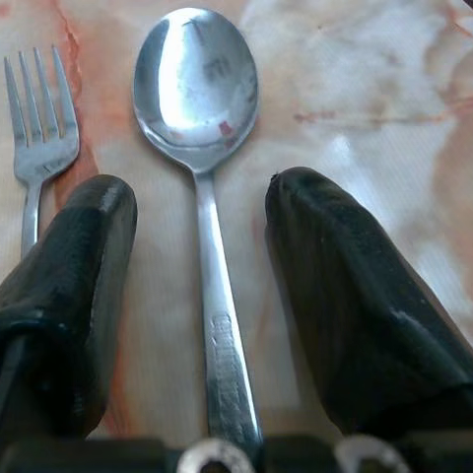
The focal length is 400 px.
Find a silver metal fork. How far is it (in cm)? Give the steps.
Pixel: (34, 148)
Endpoints: (15, 154), (78, 148)
Apparent size = sqrt((78 - 15)^2 + (154 - 148)^2) = 63 px
Physical size ≈ 2.2 cm
Depth = focal length * physical size / apparent size = 400 * 2.2 / 63 = 14.0 cm
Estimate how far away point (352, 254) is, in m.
0.069
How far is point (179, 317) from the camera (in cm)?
9.4
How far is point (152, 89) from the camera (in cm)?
12.5
